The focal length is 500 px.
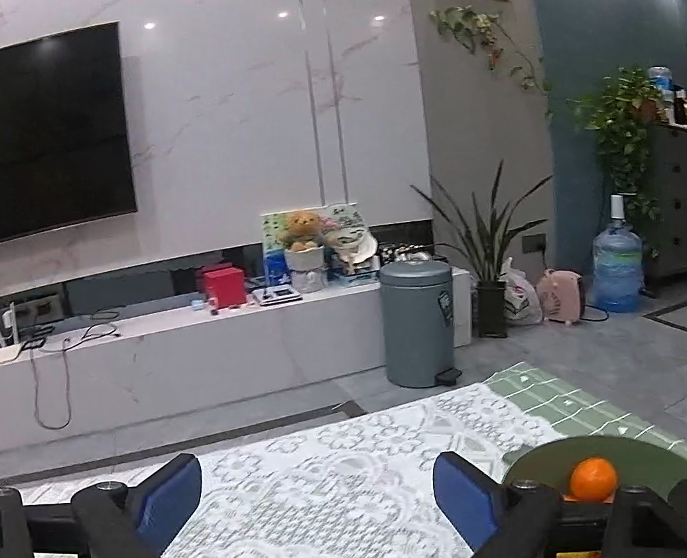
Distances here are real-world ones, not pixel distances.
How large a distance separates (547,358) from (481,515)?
1875 millimetres

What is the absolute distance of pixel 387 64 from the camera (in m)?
1.961

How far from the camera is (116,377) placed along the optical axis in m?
1.487

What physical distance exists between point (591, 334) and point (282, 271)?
4.472ft

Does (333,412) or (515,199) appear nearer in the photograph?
(333,412)

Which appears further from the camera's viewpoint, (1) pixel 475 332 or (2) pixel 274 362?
(1) pixel 475 332

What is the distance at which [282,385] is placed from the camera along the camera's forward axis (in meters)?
1.719

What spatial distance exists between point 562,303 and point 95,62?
215.6cm

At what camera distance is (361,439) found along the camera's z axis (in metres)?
0.599

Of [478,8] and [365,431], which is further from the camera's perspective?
[478,8]

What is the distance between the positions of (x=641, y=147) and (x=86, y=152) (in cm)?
260.8

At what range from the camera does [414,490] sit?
1.601 feet

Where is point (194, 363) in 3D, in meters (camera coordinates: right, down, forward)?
(-0.498, 0.277, 1.586)

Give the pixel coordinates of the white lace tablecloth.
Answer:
[314,498]

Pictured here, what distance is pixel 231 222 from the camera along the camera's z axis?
1.830m

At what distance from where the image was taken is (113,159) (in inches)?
60.44

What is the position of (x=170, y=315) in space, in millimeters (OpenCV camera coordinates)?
(-612, 122, 1680)

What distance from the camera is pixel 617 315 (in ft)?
7.164
